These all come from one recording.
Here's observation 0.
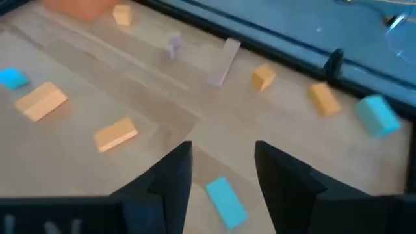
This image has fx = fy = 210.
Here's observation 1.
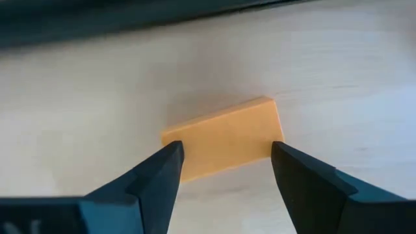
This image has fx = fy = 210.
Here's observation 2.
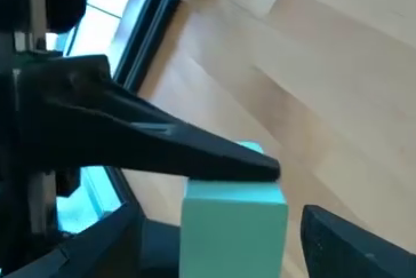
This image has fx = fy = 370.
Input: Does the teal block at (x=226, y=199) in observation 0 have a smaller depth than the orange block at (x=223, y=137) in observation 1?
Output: No.
